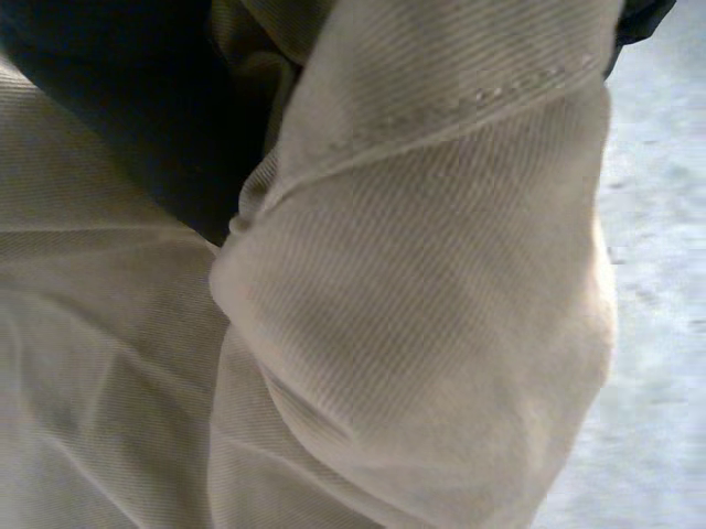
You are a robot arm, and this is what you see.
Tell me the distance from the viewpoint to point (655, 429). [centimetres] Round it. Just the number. 51
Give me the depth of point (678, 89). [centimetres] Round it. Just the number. 80
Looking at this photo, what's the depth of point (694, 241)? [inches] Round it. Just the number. 25
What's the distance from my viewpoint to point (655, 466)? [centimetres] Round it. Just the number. 49
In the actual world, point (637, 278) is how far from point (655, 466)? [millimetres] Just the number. 244
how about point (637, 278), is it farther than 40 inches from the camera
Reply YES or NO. NO
